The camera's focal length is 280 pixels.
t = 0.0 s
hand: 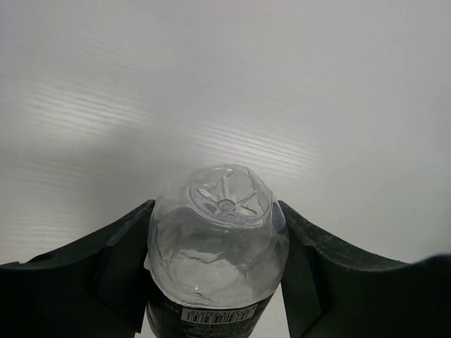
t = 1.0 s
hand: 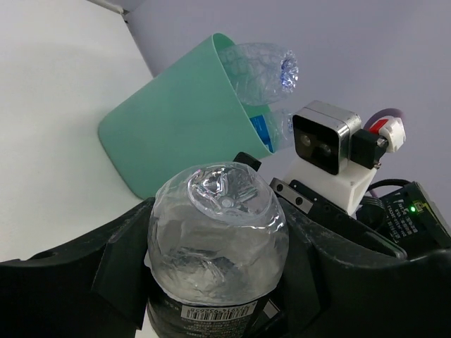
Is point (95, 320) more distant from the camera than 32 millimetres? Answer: Yes
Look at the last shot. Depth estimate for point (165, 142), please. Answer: Around 440 millimetres
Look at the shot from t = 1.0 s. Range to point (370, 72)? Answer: Around 633 millimetres
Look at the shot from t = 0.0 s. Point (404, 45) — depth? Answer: Around 323 millimetres
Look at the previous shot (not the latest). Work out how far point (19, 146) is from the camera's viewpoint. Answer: Around 197 millimetres
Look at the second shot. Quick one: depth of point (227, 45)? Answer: Around 498 millimetres
